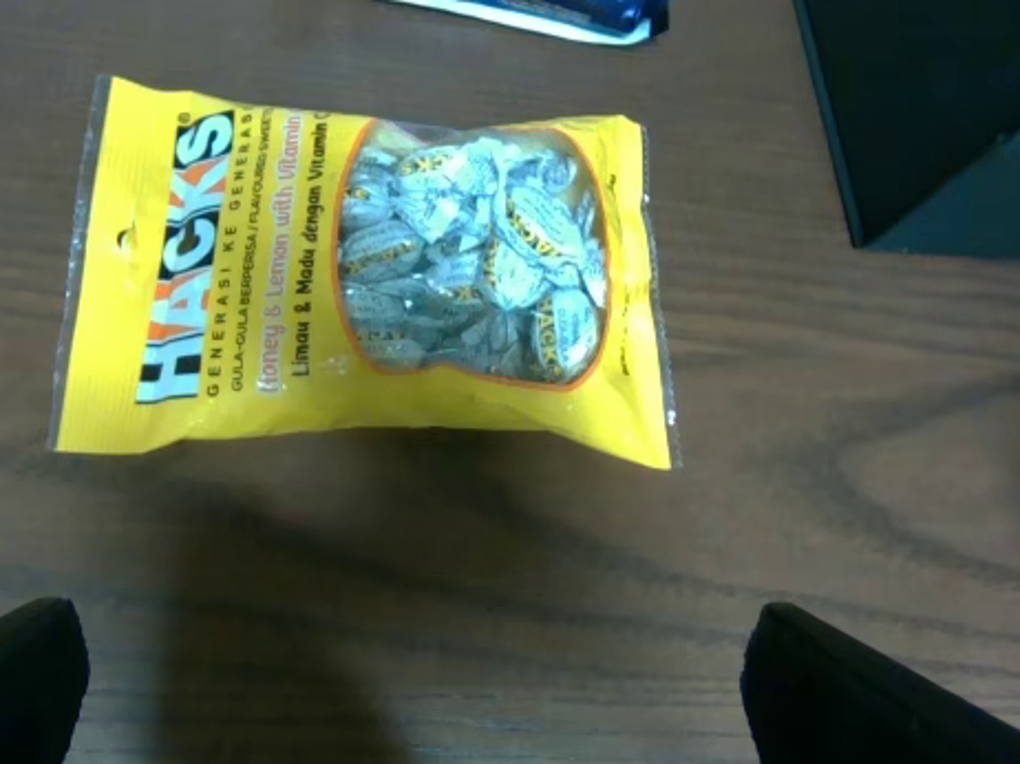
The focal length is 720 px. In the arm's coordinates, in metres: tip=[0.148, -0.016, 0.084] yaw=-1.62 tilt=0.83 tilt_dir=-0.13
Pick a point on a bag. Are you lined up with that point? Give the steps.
Bag: pixel (347, 272)
Where the gripper would land if lowered vertically: (369, 650)
Gap right in the picture ≈ -0.010 m
Gap up in the picture ≈ 0.091 m
Picture right, in the arm's axes = (cos(yaw), sin(yaw)) = (cos(-1.62), sin(-1.62)) = (-0.049, -0.999)
Picture up, in the arm's axes = (-sin(yaw), cos(yaw)) = (0.999, -0.049)
Move = gap right · picture right + gap up · picture up = -0.010 · (-0.049, -0.999) + 0.091 · (0.999, -0.049) = (0.091, 0.006) m
New position = tip + move = (0.148, -0.016) + (0.091, 0.006) = (0.239, -0.010) m
Length of the move = √(0.091² + 0.006²) = 0.091 m
Lined up (within 0.02 m)? 0.091 ≥ 0.02, so no
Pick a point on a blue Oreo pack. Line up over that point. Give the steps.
Blue Oreo pack: pixel (617, 23)
Where the gripper would land if lowered vertically: (369, 650)
Gap right in the picture ≈ 0.083 m
Gap up in the picture ≈ 0.215 m
Picture right, in the arm's axes = (cos(yaw), sin(yaw)) = (cos(-1.62), sin(-1.62)) = (-0.049, -0.999)
Picture up, in the arm's axes = (-sin(yaw), cos(yaw)) = (0.999, -0.049)
Move = gap right · picture right + gap up · picture up = 0.083 · (-0.049, -0.999) + 0.215 · (0.999, -0.049) = (0.211, -0.093) m
New position = tip + move = (0.148, -0.016) + (0.211, -0.093) = (0.359, -0.109) m
Length of the move = √(0.211² + (-0.093)²) = 0.231 m
Lined up before moving (within 0.02 m)? 0.231 ≥ 0.02, so no
